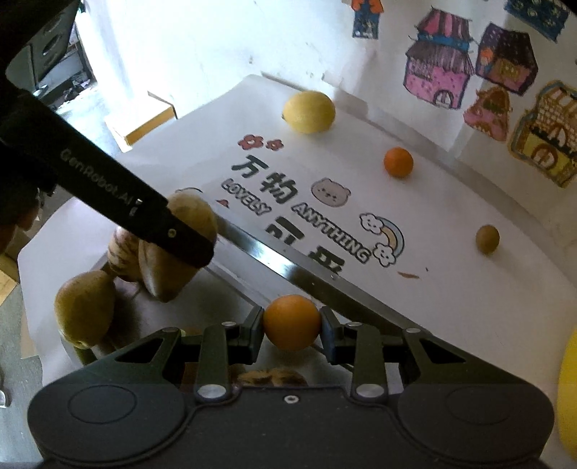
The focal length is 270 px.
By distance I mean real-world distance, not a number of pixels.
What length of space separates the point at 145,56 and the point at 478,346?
1263mm

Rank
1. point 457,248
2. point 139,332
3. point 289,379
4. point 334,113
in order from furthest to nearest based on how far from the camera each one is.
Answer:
1. point 334,113
2. point 457,248
3. point 139,332
4. point 289,379

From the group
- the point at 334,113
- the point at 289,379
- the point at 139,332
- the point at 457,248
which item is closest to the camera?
the point at 289,379

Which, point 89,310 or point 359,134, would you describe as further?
point 359,134

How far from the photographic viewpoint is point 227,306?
0.208 metres

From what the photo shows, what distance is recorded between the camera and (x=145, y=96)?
0.954 m

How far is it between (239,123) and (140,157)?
14.6 cm

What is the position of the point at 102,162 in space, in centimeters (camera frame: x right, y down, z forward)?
(-6.5, -2.9, 7.2)

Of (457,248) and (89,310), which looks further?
(457,248)

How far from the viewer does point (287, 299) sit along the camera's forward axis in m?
0.133

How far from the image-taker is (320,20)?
26.0cm

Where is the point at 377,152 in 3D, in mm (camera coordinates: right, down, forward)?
(102, -115, 299)

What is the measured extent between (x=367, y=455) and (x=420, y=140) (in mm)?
332

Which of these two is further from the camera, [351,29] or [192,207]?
[351,29]

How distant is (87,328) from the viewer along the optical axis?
158mm

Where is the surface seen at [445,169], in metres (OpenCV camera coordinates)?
(0.186, -0.095, 0.280)

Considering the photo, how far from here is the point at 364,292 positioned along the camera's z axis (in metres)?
0.199

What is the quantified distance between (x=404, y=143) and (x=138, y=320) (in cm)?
35.5

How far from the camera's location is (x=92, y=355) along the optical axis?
0.583ft

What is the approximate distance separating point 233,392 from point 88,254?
28.0 centimetres

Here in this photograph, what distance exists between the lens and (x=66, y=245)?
24.4 cm

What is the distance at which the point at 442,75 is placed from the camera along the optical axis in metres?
0.203

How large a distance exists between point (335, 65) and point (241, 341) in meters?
0.338
